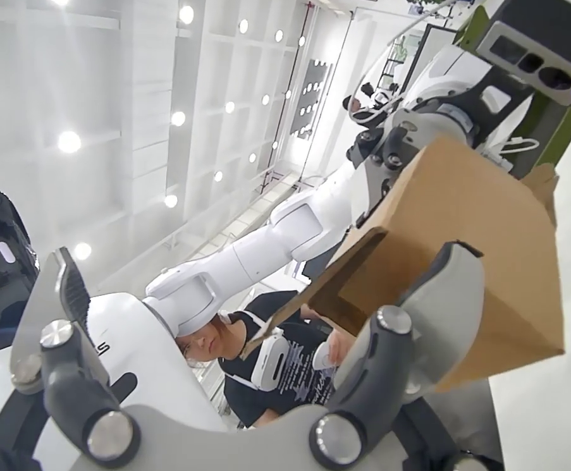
[request] How long would a straight line from point x=274, y=110 to point x=116, y=102 be (m)? Answer in JSON.
[reply] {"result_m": 4.00}
[request] distance from camera to point x=126, y=98 (m)? Answer in JSON.
[reply] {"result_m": 3.78}
[request] Is point x=43, y=111 farther from the camera than point x=438, y=165, or is it the other way around? Answer in JSON.
[reply] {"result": "point x=43, y=111"}
[request] Camera distance of point x=115, y=278 (m)? Answer in JSON.
[reply] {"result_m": 4.60}
[request] What's the length of the vector from point x=115, y=278 to point x=204, y=113 (m)? Answer in JSON.
[reply] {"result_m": 3.20}
[request] depth from camera for point x=204, y=113
In m, please. Answer in JSON.
[reply] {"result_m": 5.05}
[request] Measure how far point x=438, y=165 and point x=126, y=98 are from each other. In m, please. Answer in JSON.
[reply] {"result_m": 4.64}
